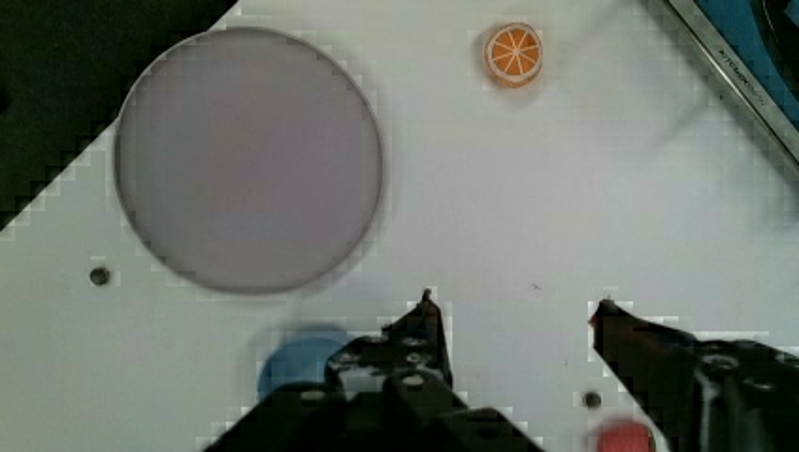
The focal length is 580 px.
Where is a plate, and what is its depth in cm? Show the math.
Position in the image: (249, 159)
Edge pixels: (115, 160), (381, 160)
Size in the image = 381 - 115 = 266 px
Real size ≈ 23.9 cm
Depth = focal length × real size / size in the image = 580 × 23.9 / 266 = 52.1 cm
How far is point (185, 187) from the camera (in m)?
0.52
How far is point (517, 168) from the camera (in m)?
0.54
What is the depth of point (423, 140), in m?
0.54
